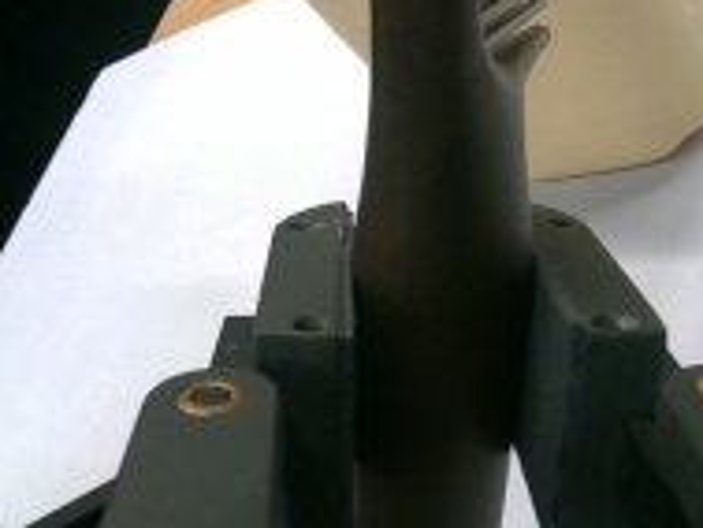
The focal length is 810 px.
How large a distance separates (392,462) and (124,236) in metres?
0.386

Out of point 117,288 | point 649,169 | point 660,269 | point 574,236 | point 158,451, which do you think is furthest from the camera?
point 117,288

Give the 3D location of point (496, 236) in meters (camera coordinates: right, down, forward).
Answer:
(0.015, -0.003, 0.086)

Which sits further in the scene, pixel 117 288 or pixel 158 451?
pixel 117 288

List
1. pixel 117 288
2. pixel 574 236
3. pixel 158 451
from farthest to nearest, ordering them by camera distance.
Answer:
pixel 117 288
pixel 574 236
pixel 158 451

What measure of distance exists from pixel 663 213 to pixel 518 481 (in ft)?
0.279

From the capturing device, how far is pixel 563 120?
0.225 metres

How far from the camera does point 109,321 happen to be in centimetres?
41.2

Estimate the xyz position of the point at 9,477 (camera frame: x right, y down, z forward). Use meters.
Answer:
(-0.168, 0.105, 0.397)

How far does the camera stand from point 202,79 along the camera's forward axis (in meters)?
0.495

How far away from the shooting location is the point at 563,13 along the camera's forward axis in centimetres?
19.2

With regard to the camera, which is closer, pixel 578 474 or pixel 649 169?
pixel 578 474

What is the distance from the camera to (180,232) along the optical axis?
413 mm

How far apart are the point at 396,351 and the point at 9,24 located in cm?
133.6

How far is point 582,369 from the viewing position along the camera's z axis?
7.7 cm

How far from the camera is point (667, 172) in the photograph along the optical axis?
0.761 ft

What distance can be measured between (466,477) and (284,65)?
1.202 ft

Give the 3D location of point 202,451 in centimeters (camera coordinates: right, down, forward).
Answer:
(-1.2, 1.6, 6.7)

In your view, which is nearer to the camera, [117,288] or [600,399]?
[600,399]

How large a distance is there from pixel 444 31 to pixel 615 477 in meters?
0.047

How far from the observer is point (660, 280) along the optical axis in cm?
21.5

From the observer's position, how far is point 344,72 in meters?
0.388
